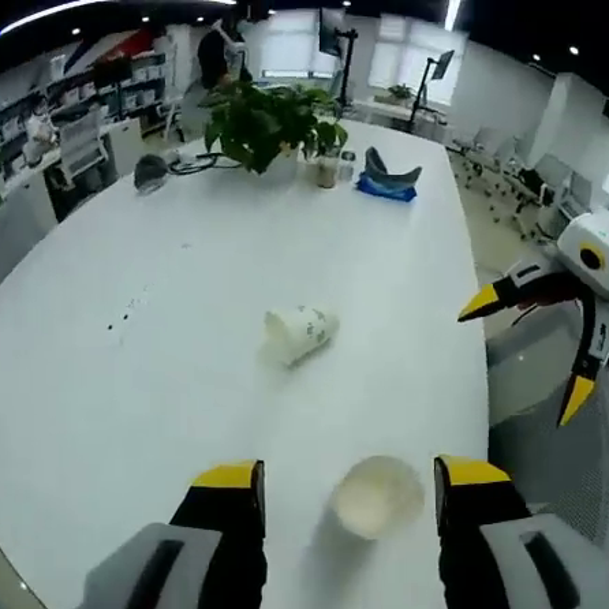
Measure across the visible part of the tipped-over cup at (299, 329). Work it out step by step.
True span ≈ 6.9 cm
Edge pixels: (299, 307), (299, 362)
Span in the image = 362 − 307 = 55 px
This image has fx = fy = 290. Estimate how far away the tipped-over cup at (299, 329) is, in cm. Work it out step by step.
Depth = focal length × true span / span in the image = 290 × 6.9 / 55 = 36.4 cm
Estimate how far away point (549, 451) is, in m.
0.279
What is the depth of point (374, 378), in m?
0.392
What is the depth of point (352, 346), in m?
0.421
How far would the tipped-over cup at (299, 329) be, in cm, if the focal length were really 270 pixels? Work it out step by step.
Depth = focal length × true span / span in the image = 270 × 6.9 / 55 = 33.9 cm
